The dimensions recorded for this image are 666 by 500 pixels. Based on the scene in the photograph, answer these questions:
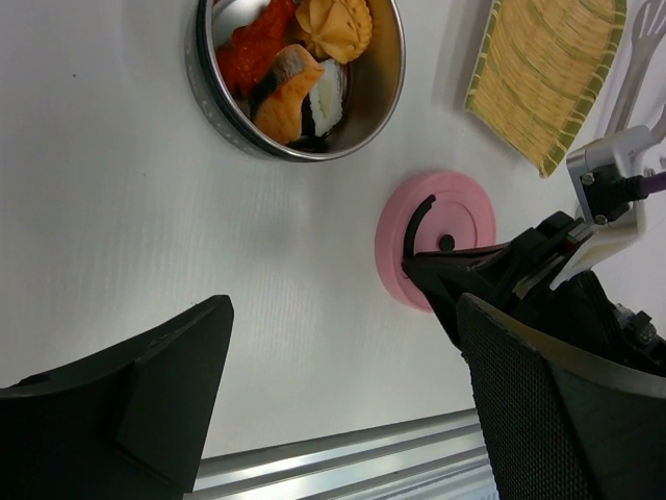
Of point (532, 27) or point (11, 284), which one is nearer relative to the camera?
point (11, 284)

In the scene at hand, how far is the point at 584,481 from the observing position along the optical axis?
0.232ft

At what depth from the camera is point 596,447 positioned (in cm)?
6.5

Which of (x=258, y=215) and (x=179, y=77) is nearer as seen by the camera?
(x=179, y=77)

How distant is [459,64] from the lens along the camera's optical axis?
34.5 cm

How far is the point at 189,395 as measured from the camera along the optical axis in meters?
0.11

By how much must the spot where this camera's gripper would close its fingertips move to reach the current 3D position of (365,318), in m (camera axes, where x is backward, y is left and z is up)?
(-0.190, -0.022, -0.037)

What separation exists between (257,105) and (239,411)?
21.2 cm

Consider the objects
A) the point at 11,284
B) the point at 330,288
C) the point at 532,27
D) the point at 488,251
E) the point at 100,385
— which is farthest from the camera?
the point at 532,27

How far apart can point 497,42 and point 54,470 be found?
15.11 inches

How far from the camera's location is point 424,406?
391mm

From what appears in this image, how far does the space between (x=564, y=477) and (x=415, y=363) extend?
1.012 feet

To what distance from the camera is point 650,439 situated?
54 mm

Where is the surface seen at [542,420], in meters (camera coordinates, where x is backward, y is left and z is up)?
(-0.083, -0.042, -0.035)

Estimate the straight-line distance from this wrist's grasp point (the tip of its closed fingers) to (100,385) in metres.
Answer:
0.09

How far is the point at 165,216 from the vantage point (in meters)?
0.25

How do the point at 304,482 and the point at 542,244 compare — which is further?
the point at 304,482

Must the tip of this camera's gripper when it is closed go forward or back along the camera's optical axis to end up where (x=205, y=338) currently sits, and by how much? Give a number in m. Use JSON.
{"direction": "back", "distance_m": 0.027}

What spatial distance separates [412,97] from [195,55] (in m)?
0.17

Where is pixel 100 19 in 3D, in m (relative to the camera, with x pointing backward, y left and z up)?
(-0.216, 0.128, 0.124)

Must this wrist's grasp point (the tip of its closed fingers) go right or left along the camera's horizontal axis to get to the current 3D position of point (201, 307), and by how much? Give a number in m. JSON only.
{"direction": "left", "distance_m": 0.044}

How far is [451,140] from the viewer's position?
354 millimetres

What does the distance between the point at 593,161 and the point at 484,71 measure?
17.3 centimetres

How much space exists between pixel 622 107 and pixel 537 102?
0.16 m

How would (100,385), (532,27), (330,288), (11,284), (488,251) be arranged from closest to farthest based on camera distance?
(100,385) → (11,284) → (488,251) → (330,288) → (532,27)

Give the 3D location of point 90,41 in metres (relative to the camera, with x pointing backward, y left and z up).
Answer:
(-0.216, 0.133, 0.112)

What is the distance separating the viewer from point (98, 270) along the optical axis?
235 millimetres
